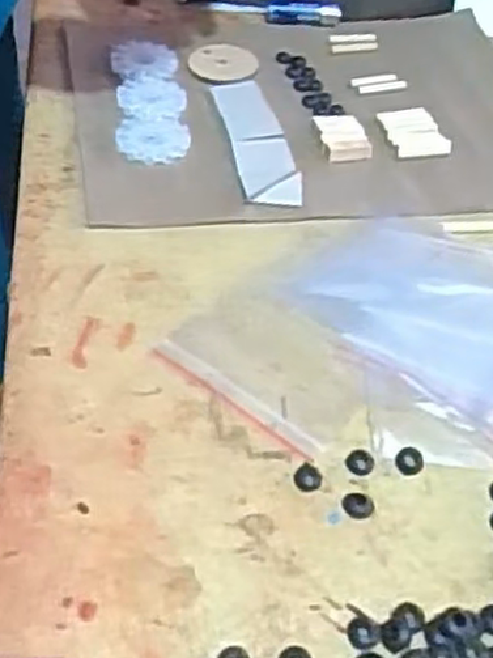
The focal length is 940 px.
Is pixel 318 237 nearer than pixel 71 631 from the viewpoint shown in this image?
No

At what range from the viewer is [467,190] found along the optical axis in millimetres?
503

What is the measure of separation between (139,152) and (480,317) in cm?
19.3

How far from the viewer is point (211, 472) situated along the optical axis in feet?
1.181

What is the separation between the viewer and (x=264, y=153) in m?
0.499

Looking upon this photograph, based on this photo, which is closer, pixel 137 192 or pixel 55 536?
pixel 55 536

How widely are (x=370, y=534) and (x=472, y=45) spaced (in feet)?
1.296

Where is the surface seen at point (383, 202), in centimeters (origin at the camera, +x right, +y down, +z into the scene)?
(7.1, -6.6, 48.7)

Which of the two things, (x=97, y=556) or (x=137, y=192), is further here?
(x=137, y=192)

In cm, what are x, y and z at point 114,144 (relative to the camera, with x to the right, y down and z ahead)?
(-7.1, -9.9, 49.6)

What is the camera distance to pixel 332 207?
0.477 meters

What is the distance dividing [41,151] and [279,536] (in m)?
0.245

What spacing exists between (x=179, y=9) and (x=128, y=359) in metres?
0.325

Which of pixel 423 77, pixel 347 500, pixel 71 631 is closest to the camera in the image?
pixel 71 631

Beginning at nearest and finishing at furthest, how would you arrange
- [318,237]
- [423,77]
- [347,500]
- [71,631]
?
[71,631] < [347,500] < [318,237] < [423,77]

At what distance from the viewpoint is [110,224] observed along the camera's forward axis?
450mm

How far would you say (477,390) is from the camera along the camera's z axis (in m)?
0.390

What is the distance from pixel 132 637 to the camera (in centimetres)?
31.2

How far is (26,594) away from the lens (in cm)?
31.5

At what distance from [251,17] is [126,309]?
299 millimetres

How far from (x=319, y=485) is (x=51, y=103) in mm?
276

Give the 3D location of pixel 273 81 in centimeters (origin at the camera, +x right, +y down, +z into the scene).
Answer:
(1.7, -14.9, 55.8)

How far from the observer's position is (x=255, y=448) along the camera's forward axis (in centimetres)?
37.0
